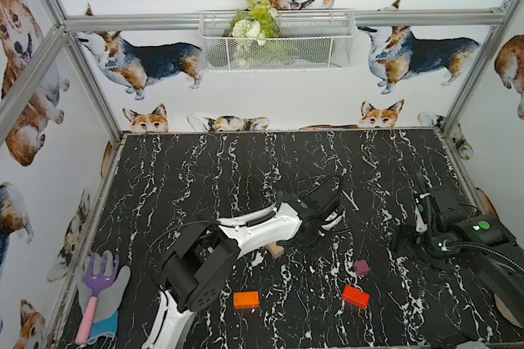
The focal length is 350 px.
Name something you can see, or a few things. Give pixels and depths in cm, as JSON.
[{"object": "orange block", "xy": [243, 300], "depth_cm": 85.1}]
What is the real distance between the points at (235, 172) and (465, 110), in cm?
80.5
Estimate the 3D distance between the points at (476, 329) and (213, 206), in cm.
74.2
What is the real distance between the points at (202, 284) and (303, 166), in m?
0.694
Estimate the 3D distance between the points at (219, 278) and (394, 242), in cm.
40.6
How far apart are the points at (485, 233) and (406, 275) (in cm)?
41.2
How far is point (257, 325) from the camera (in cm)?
83.3
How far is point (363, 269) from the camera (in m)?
0.895
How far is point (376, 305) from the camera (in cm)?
86.1
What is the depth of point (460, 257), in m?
0.556
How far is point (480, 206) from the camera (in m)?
1.105
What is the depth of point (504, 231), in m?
0.533
